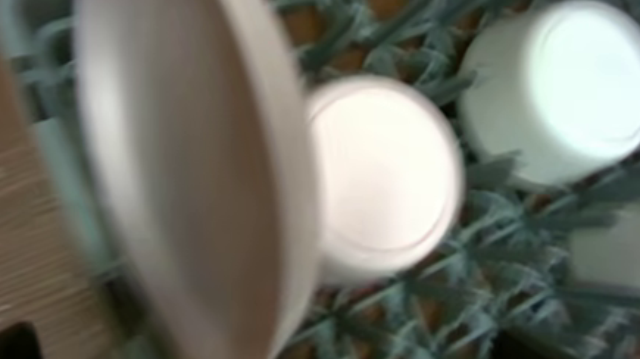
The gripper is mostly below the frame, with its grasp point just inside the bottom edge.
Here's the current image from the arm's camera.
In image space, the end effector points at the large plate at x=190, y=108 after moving up.
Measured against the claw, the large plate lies left.
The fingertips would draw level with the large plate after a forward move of 4.2 inches.
